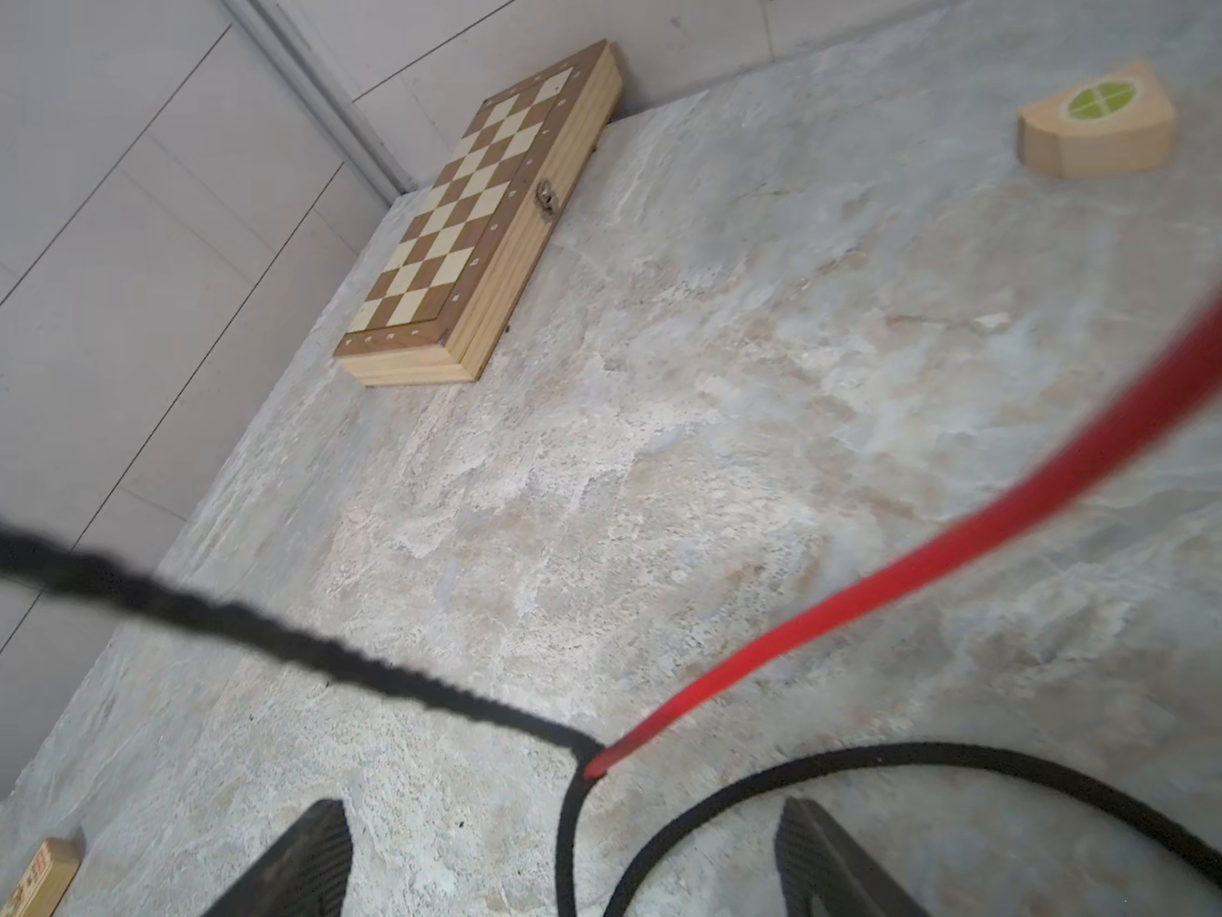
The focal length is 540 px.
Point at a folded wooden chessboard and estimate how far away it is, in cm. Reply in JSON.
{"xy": [482, 217], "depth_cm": 33.8}
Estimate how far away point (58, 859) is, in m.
0.31
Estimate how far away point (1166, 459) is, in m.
0.13
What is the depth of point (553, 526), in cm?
23.2
